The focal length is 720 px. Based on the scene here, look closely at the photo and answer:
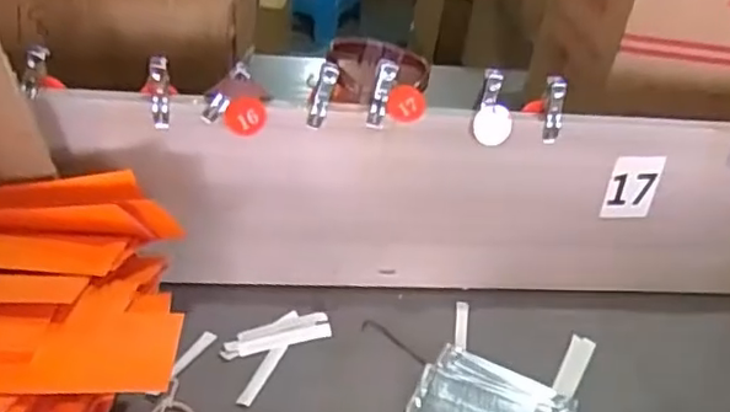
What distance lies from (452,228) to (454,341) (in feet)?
0.36

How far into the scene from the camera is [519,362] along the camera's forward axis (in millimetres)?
673

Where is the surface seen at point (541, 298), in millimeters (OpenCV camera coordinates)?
(187, 98, 763)

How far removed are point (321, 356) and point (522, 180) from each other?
24.9 cm

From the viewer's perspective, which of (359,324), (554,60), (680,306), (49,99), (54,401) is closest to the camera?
(54,401)

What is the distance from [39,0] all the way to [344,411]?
521 millimetres

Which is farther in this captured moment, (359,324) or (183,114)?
(359,324)

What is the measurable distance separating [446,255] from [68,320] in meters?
0.39

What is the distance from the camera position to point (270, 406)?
605 millimetres

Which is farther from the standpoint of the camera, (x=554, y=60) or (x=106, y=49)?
(x=554, y=60)

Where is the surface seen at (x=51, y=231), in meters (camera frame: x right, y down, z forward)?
(-0.236, 0.020, 0.533)

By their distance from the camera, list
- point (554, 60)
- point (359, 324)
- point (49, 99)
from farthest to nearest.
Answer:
1. point (554, 60)
2. point (359, 324)
3. point (49, 99)

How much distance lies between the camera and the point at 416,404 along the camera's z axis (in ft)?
2.00

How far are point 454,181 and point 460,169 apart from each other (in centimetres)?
1.4

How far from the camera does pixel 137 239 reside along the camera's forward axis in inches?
22.55

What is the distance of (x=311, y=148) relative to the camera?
63.3 cm

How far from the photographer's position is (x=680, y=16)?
0.80 metres

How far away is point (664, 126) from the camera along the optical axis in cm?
66.2

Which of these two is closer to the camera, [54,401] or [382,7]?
[54,401]

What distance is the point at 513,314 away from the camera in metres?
0.73

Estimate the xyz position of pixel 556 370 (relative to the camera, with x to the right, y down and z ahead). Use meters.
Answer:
(0.178, 0.154, 0.670)

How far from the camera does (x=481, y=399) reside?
60.6cm

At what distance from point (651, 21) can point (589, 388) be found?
1.353 feet
